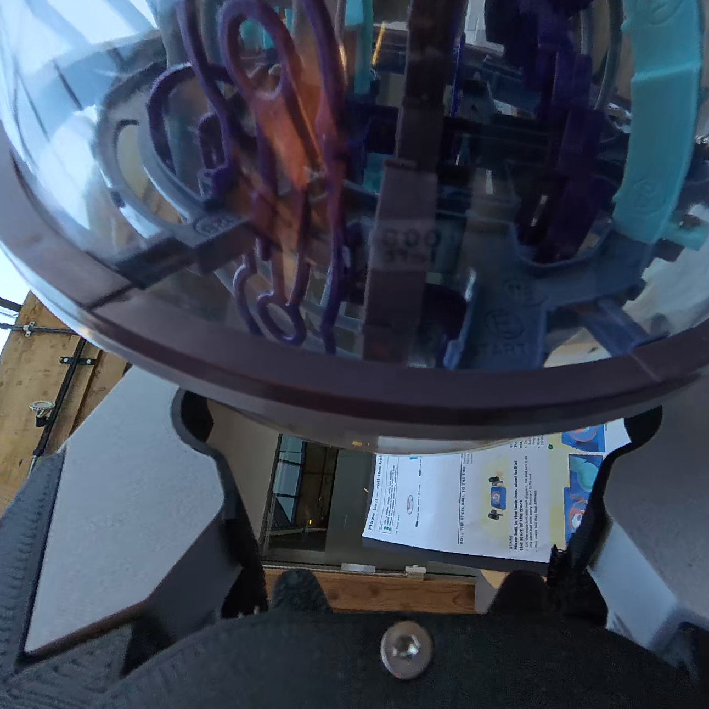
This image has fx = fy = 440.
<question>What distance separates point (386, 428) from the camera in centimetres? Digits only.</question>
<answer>6.7</answer>
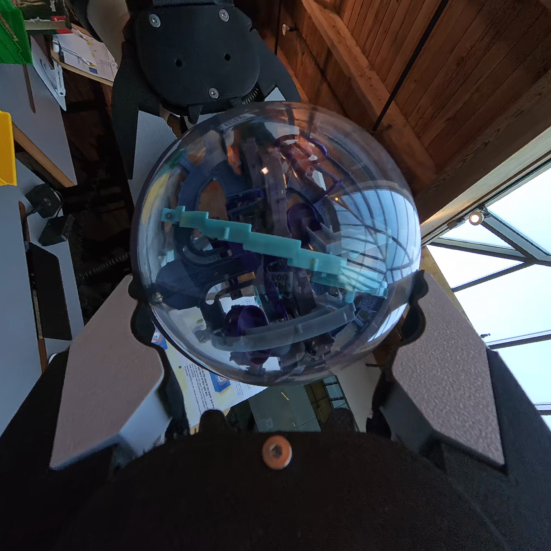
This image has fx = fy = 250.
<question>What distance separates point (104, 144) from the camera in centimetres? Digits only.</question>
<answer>252.6</answer>
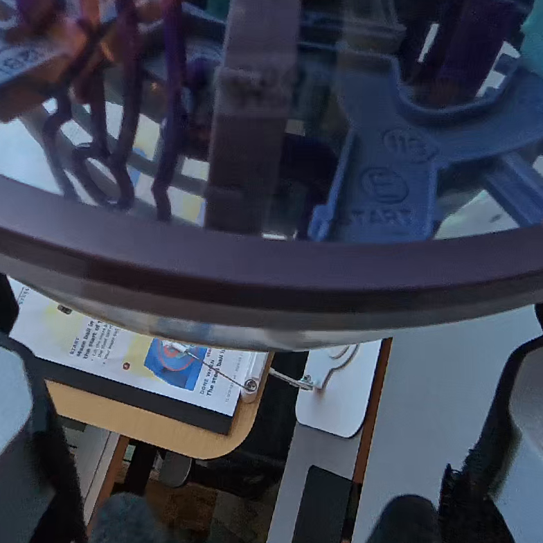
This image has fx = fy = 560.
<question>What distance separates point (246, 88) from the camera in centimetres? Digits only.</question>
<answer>6.6</answer>
